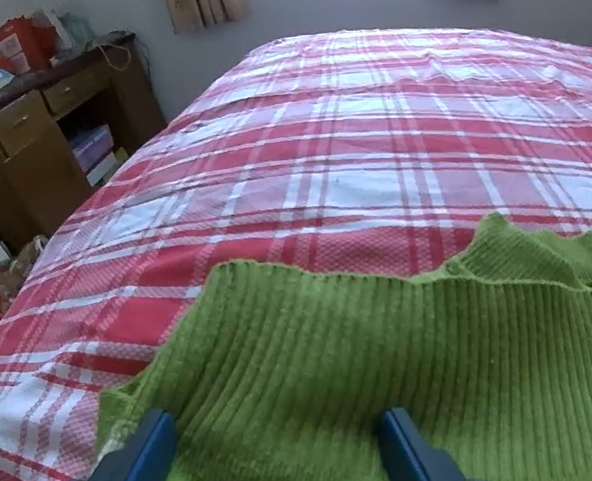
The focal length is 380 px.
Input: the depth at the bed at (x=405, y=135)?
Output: ~29.7 cm
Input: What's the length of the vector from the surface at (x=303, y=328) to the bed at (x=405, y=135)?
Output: ~23.3 cm
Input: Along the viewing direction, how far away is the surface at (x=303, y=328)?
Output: ~11.7 cm
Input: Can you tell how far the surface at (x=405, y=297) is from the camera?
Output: ~12.2 cm
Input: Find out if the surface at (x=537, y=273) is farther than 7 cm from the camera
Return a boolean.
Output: true
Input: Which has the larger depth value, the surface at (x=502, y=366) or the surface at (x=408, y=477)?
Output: the surface at (x=502, y=366)
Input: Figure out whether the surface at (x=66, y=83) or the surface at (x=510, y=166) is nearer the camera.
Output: the surface at (x=510, y=166)
